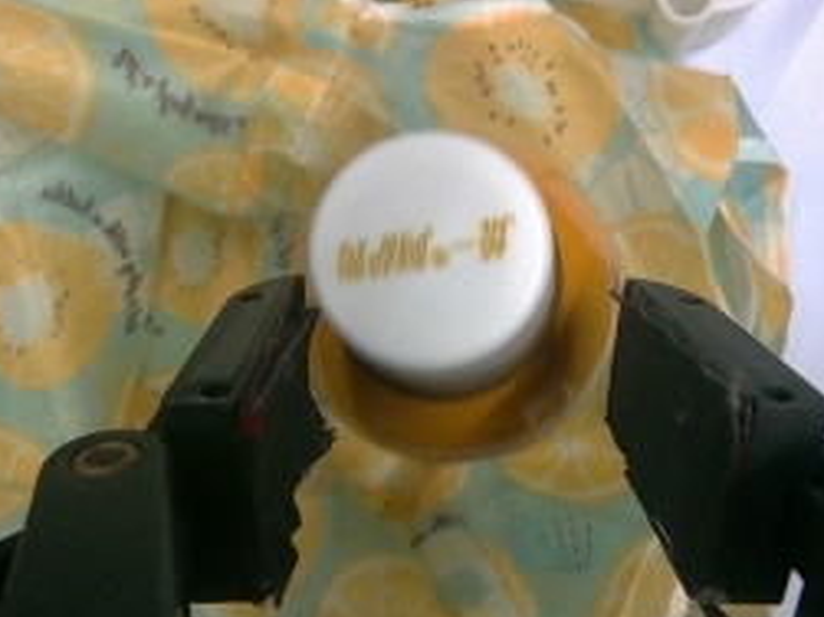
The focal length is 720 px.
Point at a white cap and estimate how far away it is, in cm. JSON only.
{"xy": [434, 247], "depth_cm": 9.4}
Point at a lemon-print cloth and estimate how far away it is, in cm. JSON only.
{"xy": [90, 106], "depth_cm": 18.0}
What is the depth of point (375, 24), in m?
0.184
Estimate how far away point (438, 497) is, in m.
0.194
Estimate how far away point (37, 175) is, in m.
0.190
